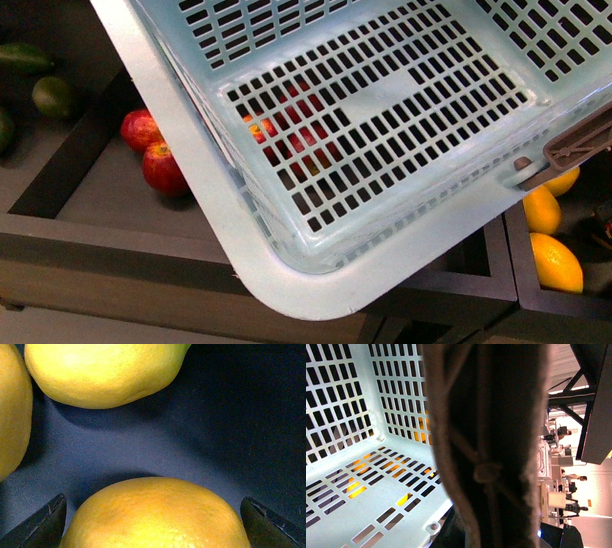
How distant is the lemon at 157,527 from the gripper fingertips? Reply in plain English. 26 millimeters in a straight line.
